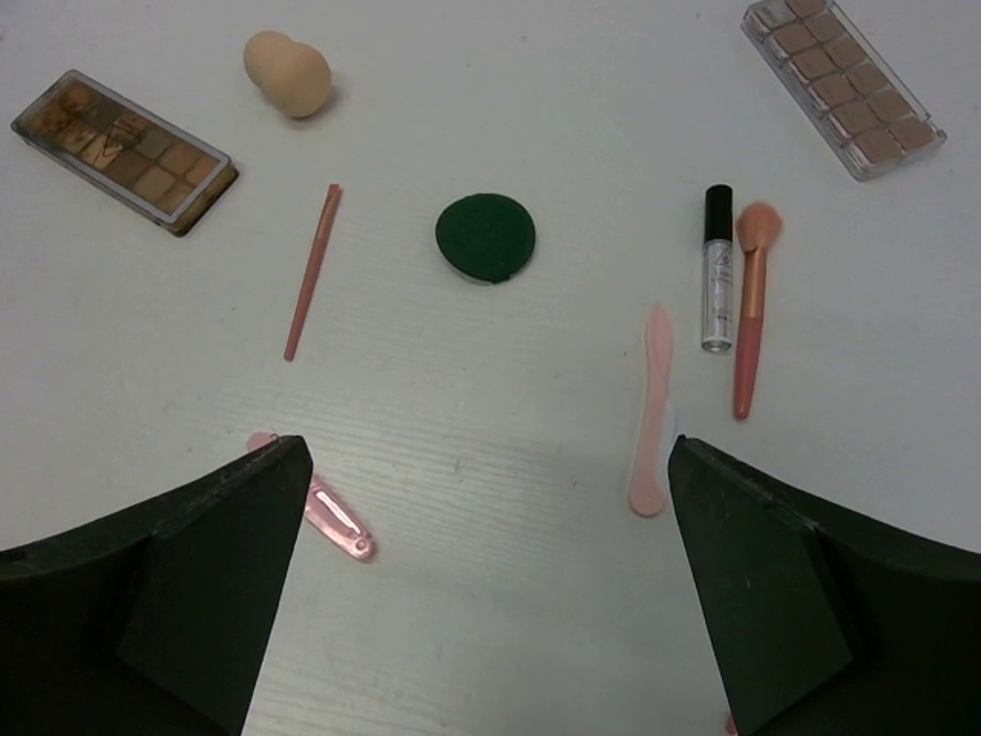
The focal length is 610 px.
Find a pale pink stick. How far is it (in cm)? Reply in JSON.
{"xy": [653, 411], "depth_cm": 28.6}
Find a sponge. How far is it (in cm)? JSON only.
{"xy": [287, 72], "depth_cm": 32.2}
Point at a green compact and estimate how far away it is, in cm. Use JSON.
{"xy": [486, 238], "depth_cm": 31.2}
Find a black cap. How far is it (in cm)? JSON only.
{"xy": [718, 213], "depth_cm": 30.9}
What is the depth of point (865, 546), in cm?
7.7
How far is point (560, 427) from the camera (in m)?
0.285
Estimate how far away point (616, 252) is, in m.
0.315
